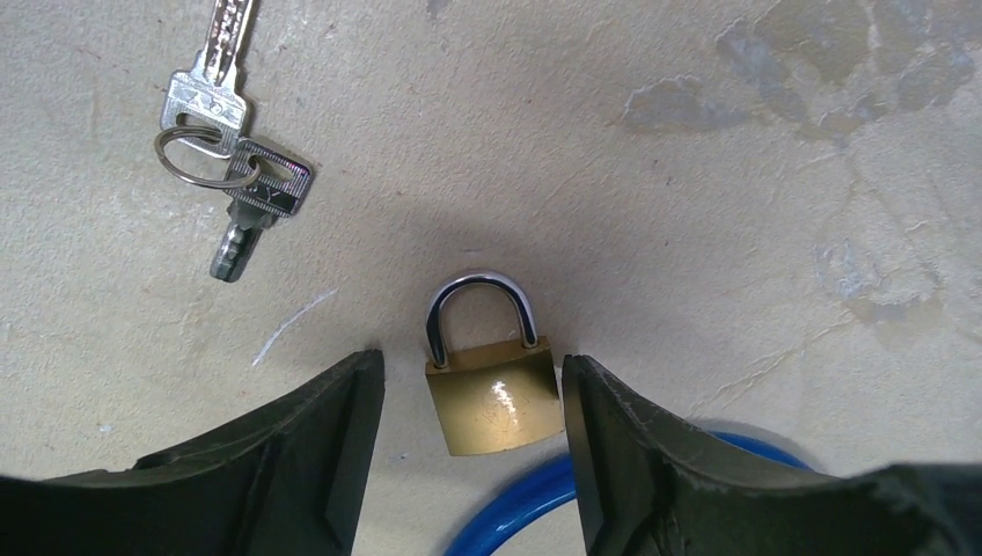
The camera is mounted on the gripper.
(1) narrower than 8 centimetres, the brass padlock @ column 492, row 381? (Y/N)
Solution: Y.
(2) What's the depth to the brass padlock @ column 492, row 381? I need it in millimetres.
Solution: Approximately 144 millimetres.
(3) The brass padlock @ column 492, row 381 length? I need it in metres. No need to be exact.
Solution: Approximately 0.05 metres.
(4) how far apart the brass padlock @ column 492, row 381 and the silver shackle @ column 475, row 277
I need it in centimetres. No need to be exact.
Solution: Approximately 3 centimetres.
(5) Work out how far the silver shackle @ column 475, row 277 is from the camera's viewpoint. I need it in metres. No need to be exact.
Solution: Approximately 0.14 metres.
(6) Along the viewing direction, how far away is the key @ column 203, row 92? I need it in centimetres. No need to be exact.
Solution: Approximately 12 centimetres.
